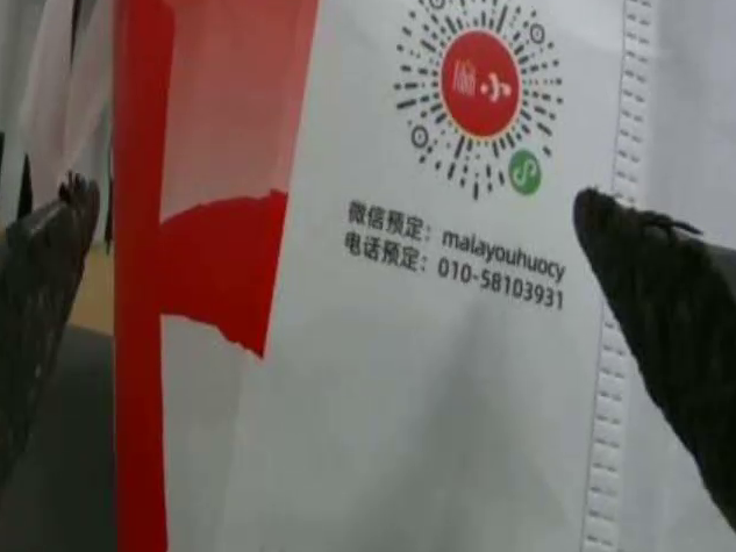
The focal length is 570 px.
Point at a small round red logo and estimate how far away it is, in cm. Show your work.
Position in the image: (480, 80)
Edges: (441, 84), (520, 84)
Size in the image = 520 - 441 = 79 px
Physical size ≈ 2.2 cm
Distance = focal length × physical size / size in the image = 570 × 2.2 / 79 = 15.9 cm
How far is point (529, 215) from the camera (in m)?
0.148
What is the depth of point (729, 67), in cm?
15.5
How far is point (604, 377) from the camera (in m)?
0.146
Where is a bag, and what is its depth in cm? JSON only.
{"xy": [387, 36], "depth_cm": 15.0}
